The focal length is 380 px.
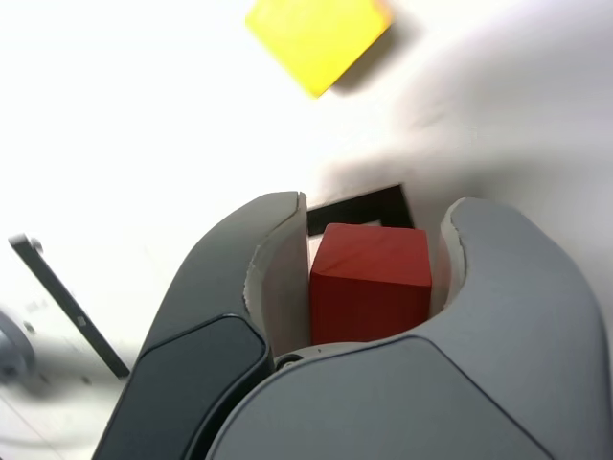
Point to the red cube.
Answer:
[369, 282]

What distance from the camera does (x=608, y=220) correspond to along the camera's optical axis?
7.30 inches

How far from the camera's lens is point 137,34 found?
190 millimetres

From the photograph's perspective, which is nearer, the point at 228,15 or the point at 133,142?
the point at 228,15

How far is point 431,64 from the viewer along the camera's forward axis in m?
0.169

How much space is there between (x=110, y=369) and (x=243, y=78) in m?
0.286

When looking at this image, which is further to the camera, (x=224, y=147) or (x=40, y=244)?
(x=40, y=244)

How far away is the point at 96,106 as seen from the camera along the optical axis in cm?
21.4

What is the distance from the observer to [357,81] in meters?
0.179

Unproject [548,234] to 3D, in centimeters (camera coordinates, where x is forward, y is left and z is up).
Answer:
(19.5, -12.9, -0.2)

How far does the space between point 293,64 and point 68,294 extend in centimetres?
26.5

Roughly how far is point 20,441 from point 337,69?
1.815 feet

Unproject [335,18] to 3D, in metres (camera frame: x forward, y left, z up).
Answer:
(0.133, -0.012, 0.076)

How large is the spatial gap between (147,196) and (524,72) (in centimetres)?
21.4

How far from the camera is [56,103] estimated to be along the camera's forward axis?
8.59 inches

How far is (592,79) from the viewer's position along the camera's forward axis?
0.159 m

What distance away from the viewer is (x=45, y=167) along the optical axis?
0.242m

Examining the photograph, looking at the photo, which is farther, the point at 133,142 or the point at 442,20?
the point at 133,142
